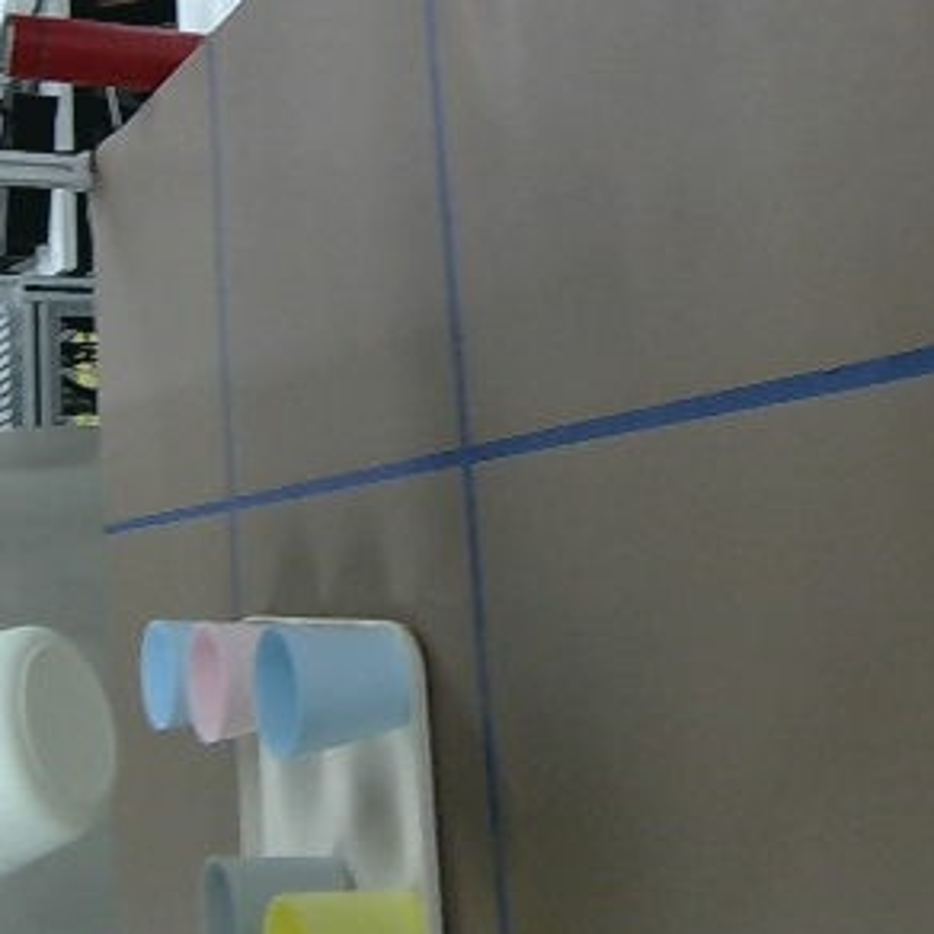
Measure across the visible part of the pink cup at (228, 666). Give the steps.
Actual size: about 7.1 cm
Opposite edges: (228, 622), (228, 737)
Apparent size = 737 - 622 = 115 px
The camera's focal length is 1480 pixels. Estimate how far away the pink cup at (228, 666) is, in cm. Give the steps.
Depth = focal length * actual size / apparent size = 1480 * 7.1 / 115 = 91.4 cm
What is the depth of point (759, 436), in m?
0.614
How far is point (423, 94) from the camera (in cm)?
90.5
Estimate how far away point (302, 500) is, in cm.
105.5
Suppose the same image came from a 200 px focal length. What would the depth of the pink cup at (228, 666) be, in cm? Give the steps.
Depth = focal length * actual size / apparent size = 200 * 7.1 / 115 = 12.3 cm
